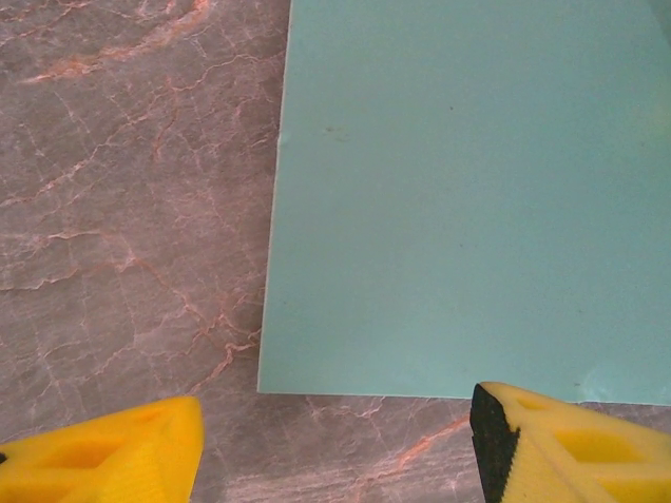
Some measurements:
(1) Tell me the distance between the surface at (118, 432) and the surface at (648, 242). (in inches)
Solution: 10.4
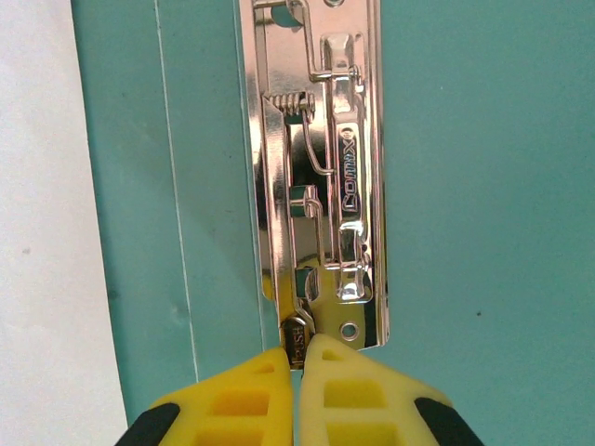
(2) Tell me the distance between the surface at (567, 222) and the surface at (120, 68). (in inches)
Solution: 4.9
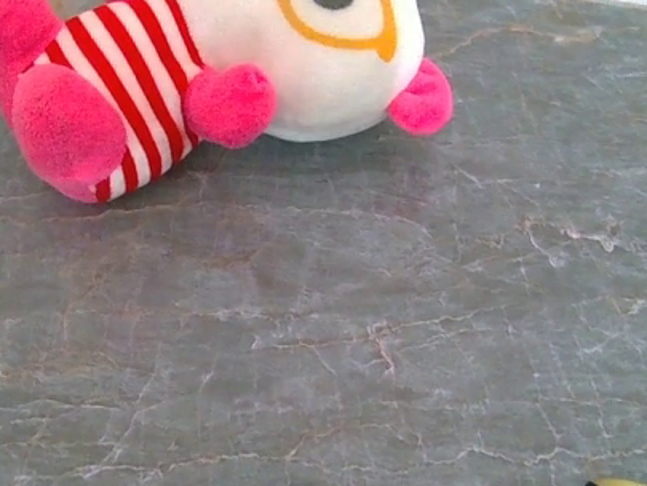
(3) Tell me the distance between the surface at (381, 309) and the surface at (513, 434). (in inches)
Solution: 2.5
